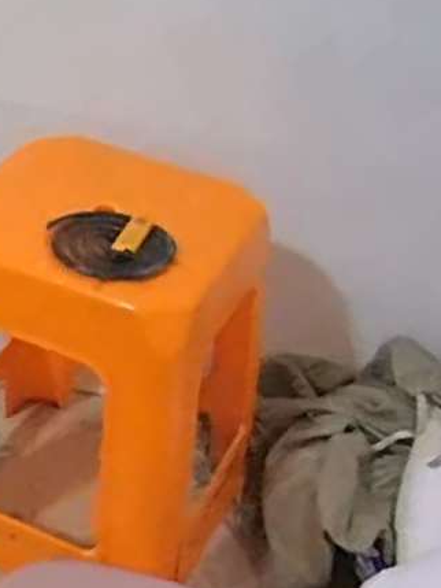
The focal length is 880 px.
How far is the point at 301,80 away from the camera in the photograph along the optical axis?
1.622 meters

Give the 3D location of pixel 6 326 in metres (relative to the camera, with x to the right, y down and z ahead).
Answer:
(-0.204, 0.031, 0.825)

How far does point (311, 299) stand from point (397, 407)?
20.9cm

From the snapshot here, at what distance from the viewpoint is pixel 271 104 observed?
170.2cm

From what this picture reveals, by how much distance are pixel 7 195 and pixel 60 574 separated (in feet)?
1.252

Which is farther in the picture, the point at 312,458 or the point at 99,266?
the point at 312,458

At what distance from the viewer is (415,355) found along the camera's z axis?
4.144 ft

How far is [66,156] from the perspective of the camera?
95.2cm

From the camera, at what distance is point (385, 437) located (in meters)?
1.199

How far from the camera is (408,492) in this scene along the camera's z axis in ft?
3.705

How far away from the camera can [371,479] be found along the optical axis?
1154 mm

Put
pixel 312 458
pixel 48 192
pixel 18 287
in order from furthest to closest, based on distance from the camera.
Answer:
pixel 312 458, pixel 48 192, pixel 18 287

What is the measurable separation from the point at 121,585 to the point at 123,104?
1.000 m

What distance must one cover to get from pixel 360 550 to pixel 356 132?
0.813 metres

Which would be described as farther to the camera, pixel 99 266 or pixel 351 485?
pixel 351 485

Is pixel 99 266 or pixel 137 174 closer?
pixel 99 266

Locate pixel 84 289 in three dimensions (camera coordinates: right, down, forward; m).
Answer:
(-0.122, -0.004, 0.782)

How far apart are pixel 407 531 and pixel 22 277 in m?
0.596

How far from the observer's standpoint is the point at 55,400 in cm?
132.6

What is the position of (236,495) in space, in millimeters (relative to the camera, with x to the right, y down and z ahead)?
(23, 287, 1249)

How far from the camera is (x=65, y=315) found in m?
0.793

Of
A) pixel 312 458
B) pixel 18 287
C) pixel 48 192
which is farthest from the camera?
pixel 312 458

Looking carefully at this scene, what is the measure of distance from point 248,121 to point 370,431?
82.3 centimetres
